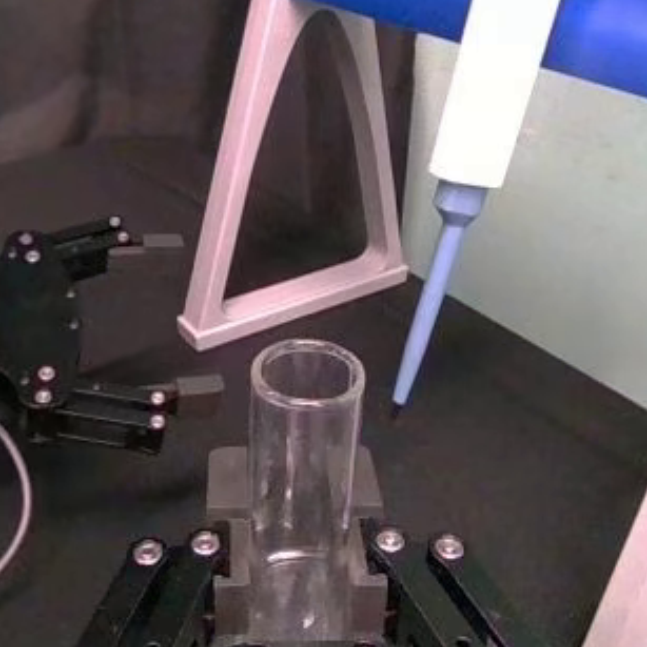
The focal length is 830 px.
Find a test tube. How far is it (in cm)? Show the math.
Pixel: (304, 380)
Endpoints: (251, 488), (350, 492)
Apparent size = sqrt((350 - 251)**2 + (492 - 488)**2) = 99 px
True size ~ 1.7 cm
Distance from the camera = focal length * true size / apparent size = 830 * 1.7 / 99 = 14.3 cm
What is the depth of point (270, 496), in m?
0.140
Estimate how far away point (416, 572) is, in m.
0.135
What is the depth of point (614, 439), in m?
0.433
